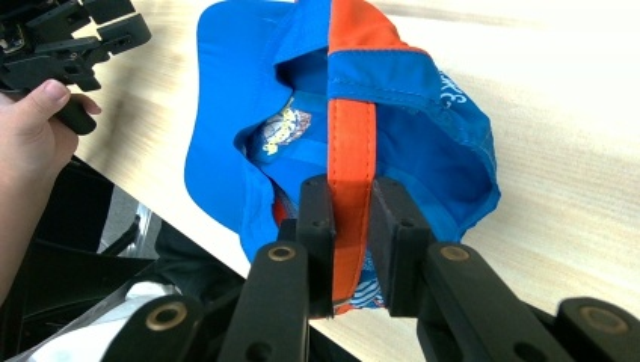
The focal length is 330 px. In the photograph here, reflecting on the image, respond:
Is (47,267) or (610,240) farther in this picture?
(47,267)

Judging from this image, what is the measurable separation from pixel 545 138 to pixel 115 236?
1.610m

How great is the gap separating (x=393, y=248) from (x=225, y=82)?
23.1 centimetres

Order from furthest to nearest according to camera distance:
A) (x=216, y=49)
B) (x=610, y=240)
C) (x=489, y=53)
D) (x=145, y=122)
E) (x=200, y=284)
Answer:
(x=200, y=284)
(x=145, y=122)
(x=216, y=49)
(x=489, y=53)
(x=610, y=240)

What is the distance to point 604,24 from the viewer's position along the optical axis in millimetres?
153

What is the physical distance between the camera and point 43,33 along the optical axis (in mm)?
289

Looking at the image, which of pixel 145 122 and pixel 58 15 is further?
pixel 145 122

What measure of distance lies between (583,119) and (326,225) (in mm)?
152

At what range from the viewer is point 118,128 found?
37.8 cm

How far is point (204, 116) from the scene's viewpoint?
0.279 m

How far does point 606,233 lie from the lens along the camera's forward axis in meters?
0.150

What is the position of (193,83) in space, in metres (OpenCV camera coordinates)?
(-0.119, -0.092, 0.310)

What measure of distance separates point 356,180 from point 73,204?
1267mm

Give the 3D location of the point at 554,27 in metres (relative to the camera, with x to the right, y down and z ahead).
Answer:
(0.118, -0.077, 0.163)

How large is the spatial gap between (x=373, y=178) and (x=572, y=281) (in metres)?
0.122

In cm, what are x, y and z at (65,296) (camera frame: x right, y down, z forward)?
(-35.3, 16.1, 45.2)

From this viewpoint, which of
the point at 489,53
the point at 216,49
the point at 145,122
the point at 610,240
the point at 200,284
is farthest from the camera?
the point at 200,284

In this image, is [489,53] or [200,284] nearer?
[489,53]

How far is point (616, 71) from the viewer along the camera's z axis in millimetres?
150

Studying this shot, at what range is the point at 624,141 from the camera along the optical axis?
0.148 m

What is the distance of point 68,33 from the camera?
0.997 ft

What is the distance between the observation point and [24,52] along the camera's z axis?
0.262 m

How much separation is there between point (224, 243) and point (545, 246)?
0.747 feet
